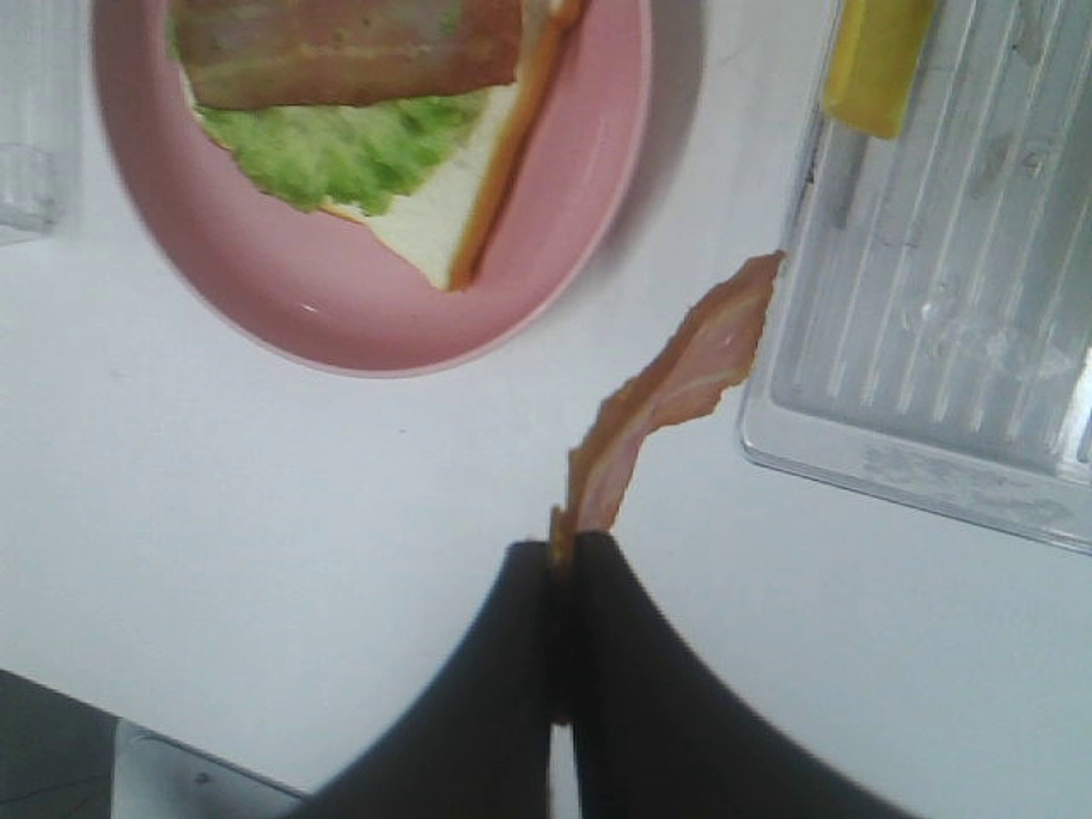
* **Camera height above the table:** 11.7 in
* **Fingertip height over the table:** 7.5 in
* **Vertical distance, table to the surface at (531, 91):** 0.8 in
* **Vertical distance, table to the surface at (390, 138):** 1.1 in
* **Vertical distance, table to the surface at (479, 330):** 0.9 in
